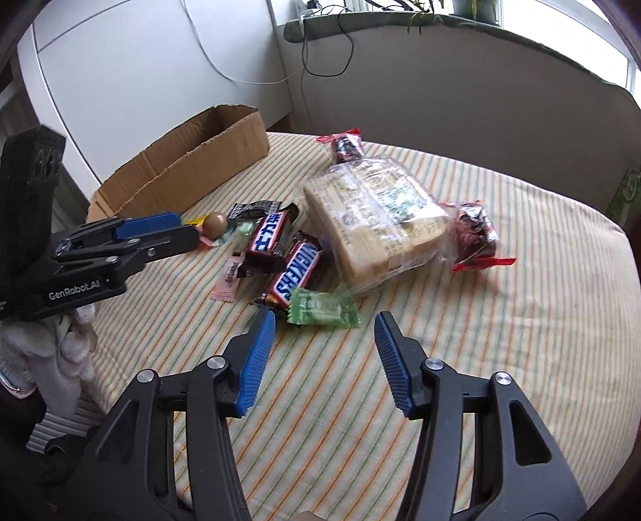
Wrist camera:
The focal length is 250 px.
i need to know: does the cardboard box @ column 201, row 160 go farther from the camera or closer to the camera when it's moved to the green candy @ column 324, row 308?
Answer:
closer
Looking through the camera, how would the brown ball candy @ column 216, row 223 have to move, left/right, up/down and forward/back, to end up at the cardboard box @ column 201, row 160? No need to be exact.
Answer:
left by 3 centimeters, up by 7 centimeters, forward by 2 centimeters
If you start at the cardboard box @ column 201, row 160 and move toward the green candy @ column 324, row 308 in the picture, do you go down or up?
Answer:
down
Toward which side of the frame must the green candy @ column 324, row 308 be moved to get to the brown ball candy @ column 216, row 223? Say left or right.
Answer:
left
